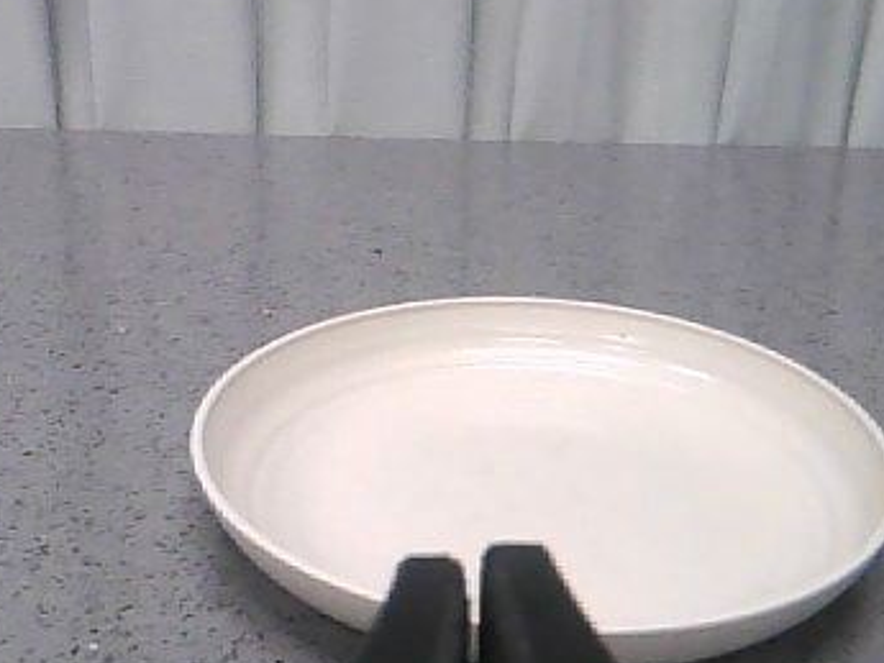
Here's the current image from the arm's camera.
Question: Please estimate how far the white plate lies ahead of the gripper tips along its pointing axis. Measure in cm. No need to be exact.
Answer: 25 cm

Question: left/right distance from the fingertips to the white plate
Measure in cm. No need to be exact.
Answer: right 3 cm

